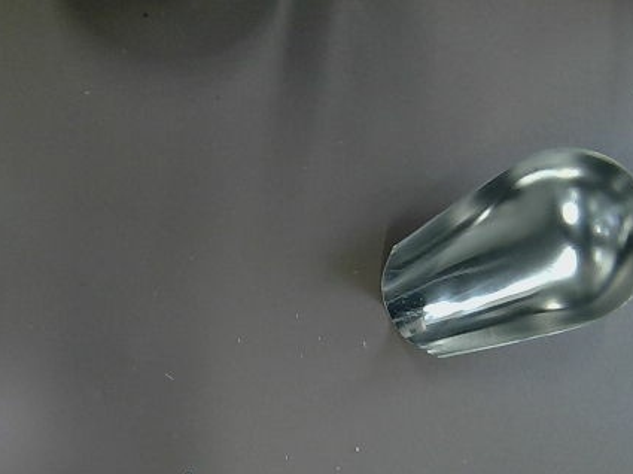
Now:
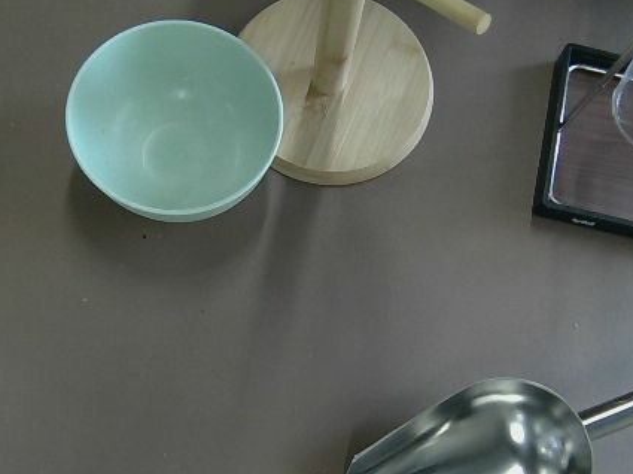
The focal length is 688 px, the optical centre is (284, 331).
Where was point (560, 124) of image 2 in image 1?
out of view
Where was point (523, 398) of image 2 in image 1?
[579, 173]
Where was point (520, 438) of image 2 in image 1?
[573, 219]
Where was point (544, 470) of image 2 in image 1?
[599, 251]
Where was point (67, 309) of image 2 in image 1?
[69, 105]
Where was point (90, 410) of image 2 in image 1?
[106, 215]
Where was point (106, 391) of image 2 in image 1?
[121, 193]
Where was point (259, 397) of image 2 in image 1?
[287, 191]
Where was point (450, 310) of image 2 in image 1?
[496, 82]
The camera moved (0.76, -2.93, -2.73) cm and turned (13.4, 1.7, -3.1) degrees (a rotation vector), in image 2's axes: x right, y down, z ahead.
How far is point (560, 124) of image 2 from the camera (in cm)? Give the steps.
In image 1: out of view, so can't triangulate
Depth ≈ 49.9 cm
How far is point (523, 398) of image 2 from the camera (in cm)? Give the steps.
In image 1: (579, 173)
Lens distortion: small
Corrected for the turn = (579, 173) rotated by (-13.4, -1.7, 3.1) degrees = (552, 352)
Parallax in y = 352 − 398 = -46 px
Pixels from centre = 352 − 331 = 21 px
Depth = (focal length × move down − pixels from centre × move ahead) / parallax = (688 × (-2.93) − 21 × (-2.73)) / (-46) = (-2015.84 − (-57.33)) / (-46) = -1958.51 / (-46) = 42.6 cm
